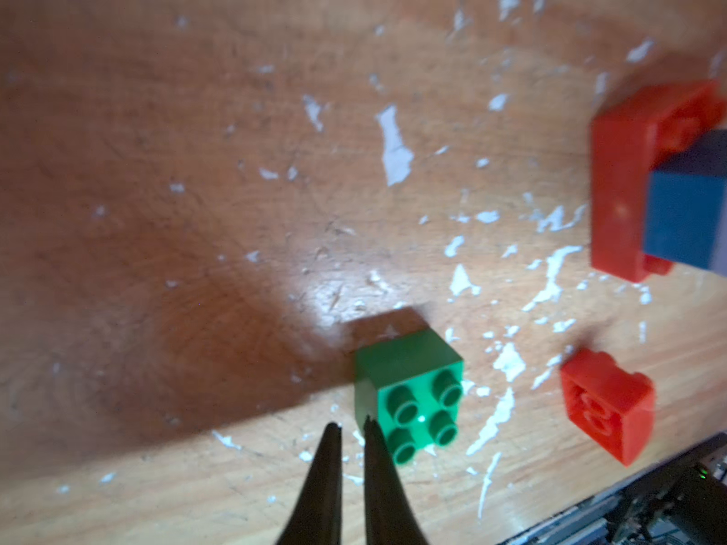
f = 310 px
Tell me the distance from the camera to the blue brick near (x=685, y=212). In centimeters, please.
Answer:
~10.4 centimeters
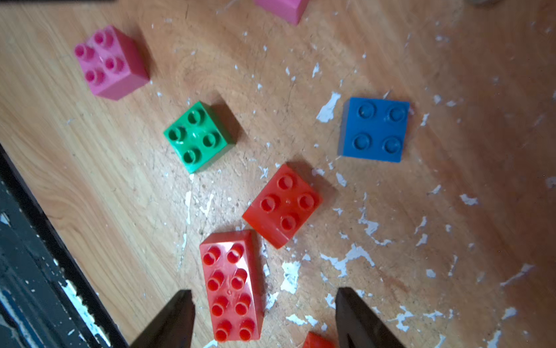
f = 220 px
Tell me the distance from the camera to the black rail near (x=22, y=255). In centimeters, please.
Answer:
~18.2 centimeters
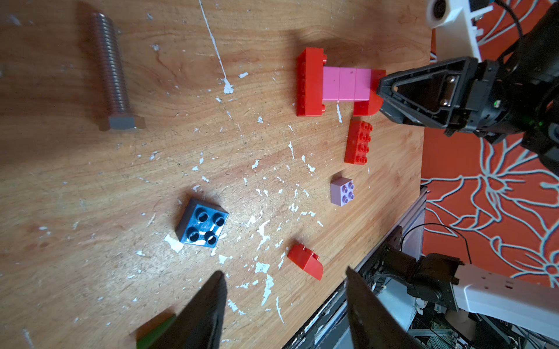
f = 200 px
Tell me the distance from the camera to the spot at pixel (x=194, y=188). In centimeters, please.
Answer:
~17.7 centimeters
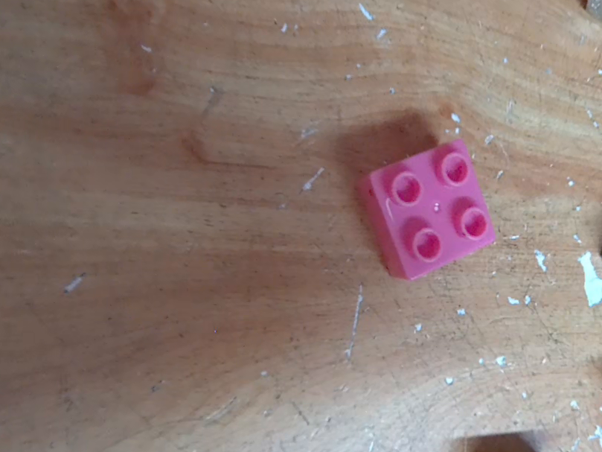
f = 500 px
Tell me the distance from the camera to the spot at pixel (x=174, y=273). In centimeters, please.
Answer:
~15.5 centimeters
